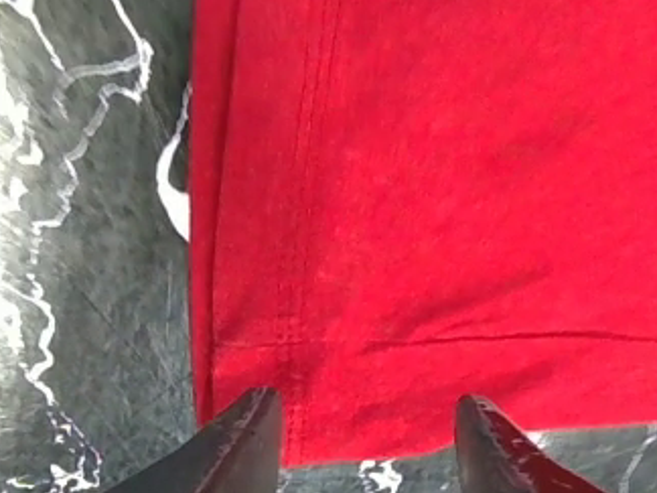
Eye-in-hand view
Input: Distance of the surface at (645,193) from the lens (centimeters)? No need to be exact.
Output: 23cm.
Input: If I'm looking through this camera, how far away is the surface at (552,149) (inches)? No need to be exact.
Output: 9in.
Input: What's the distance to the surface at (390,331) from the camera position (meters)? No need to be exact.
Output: 0.22m.
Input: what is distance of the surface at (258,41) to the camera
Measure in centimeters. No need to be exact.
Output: 19cm.
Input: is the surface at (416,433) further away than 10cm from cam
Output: Yes.
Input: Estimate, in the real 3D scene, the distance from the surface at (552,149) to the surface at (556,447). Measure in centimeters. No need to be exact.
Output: 10cm.
